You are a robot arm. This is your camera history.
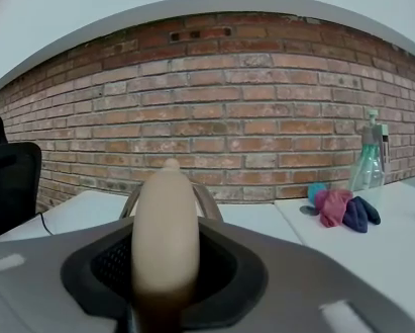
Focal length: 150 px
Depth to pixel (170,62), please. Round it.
roughly 0.47 m
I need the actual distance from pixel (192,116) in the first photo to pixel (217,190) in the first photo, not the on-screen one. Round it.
roughly 0.29 m
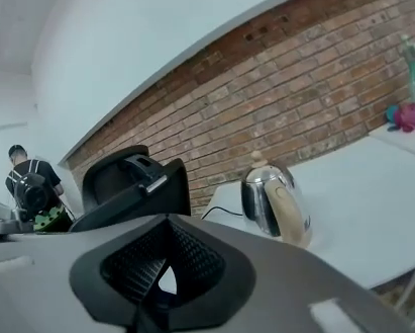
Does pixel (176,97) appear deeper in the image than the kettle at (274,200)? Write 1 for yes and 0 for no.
1
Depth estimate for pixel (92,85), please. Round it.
roughly 0.79 m
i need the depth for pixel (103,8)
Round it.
roughly 0.54 m
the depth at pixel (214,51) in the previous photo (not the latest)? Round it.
roughly 0.46 m
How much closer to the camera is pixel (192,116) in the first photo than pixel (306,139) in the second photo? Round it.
0.16 m
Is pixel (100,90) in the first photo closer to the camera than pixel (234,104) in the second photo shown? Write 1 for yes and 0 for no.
1
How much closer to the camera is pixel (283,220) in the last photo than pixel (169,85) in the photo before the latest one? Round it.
0.23 m
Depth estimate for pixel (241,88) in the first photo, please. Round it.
roughly 0.50 m
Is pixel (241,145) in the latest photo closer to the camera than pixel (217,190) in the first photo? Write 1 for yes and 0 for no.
0
